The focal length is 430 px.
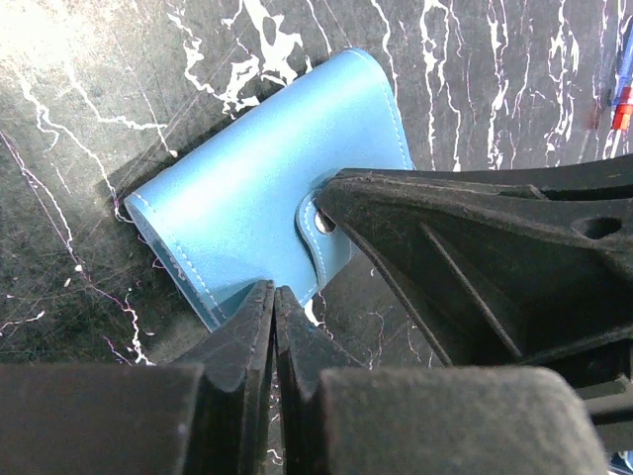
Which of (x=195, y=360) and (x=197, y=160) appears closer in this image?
(x=195, y=360)

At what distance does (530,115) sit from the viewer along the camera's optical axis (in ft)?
1.041

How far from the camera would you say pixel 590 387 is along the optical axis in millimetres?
109

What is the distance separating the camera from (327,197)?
14.7 centimetres

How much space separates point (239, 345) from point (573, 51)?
1.209 feet

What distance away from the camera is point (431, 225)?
0.133 meters

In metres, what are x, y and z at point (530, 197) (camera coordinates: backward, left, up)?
(-0.120, -0.057, 0.011)

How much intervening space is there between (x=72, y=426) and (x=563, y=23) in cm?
38.4

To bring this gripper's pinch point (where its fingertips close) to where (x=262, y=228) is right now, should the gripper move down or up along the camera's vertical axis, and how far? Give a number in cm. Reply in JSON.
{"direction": "up", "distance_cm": 2.2}

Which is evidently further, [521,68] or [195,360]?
[521,68]

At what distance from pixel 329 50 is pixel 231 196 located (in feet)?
0.278

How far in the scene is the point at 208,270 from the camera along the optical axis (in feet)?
0.428

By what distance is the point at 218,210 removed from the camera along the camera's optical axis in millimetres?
129

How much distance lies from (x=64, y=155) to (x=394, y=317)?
19.5 centimetres

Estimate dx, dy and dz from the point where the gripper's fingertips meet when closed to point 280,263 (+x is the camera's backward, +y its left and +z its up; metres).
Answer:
(0.000, -0.003, 0.010)

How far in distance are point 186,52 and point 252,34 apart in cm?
2.7

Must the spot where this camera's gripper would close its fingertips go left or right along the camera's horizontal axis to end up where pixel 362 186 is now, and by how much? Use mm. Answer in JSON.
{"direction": "right", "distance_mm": 30}

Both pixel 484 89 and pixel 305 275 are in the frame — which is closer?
pixel 305 275

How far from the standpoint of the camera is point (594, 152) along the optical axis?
0.429m

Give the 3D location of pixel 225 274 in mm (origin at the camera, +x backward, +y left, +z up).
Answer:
(-135, 29, -12)

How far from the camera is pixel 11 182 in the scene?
0.360 feet

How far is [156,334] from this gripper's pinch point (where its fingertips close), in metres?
0.046

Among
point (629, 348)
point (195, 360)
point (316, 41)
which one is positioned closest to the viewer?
point (195, 360)

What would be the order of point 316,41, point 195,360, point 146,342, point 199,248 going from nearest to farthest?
point 195,360
point 199,248
point 146,342
point 316,41

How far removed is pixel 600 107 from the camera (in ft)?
1.351

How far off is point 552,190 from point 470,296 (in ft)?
0.120

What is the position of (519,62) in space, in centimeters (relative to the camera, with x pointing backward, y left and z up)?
(-28.8, -13.1, 11.3)
